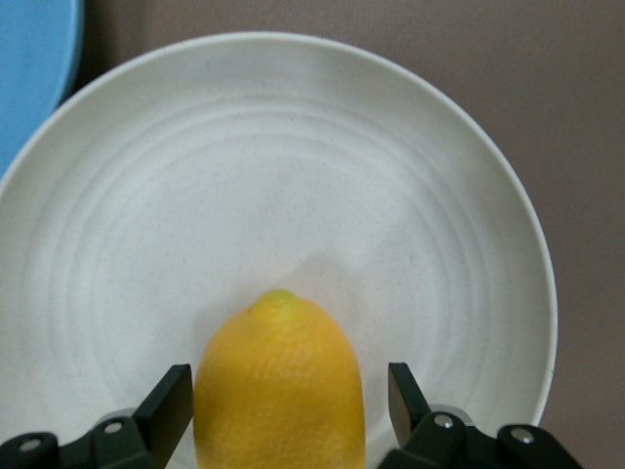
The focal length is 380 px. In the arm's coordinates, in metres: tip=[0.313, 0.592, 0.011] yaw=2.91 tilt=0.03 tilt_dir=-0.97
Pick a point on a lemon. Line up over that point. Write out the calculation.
Lemon: pixel (280, 386)
Where the gripper would land: (290, 373)
Offset right in the picture ~ 0.001 m
Offset up in the picture ~ 0.015 m, after correcting for the viewing angle (in raw pixels, the point is below the landing spot)
Picture right, in the arm's axes = (cos(yaw), sin(yaw)) = (cos(2.91), sin(2.91)) = (-0.973, 0.230)
Picture up, in the arm's axes = (-sin(yaw), cos(yaw)) = (-0.230, -0.973)
Move = offset right * picture right + offset up * picture up = 0.001 * (-0.973, 0.230) + 0.015 * (-0.230, -0.973) = (-0.004, -0.014) m
Target = tip + move = (0.313, 0.592) + (-0.004, -0.014) = (0.309, 0.578) m
Length of the move = sqrt((-0.004)**2 + (-0.014)**2) = 0.015 m
Lined up before the move (within 0.02 m)? 0.015 < 0.02, so yes
